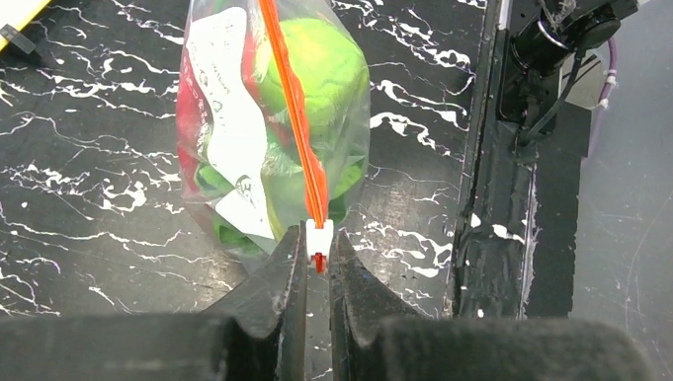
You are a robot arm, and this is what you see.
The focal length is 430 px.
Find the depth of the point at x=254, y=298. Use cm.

8.5 centimeters

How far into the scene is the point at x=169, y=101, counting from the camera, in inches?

17.3 inches

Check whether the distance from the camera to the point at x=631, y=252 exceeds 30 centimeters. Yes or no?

yes

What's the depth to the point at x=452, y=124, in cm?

48.2 centimeters

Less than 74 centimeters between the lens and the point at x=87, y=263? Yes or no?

yes

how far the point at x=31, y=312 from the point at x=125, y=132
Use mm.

183 millimeters

